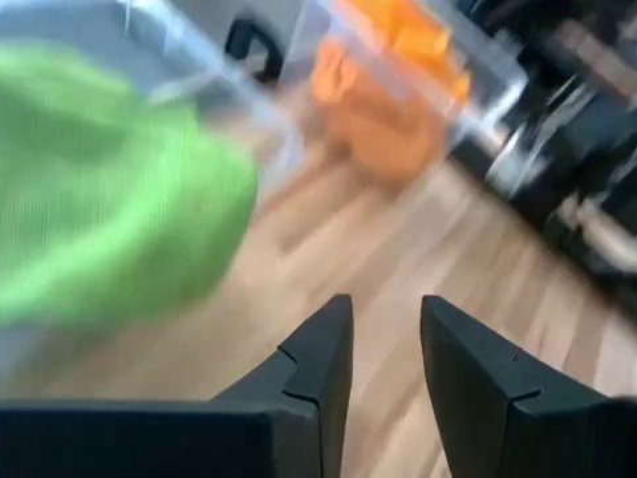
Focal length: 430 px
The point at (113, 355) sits 12.5 inches from the camera.
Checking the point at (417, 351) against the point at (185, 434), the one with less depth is the point at (185, 434).
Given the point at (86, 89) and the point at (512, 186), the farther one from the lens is the point at (512, 186).
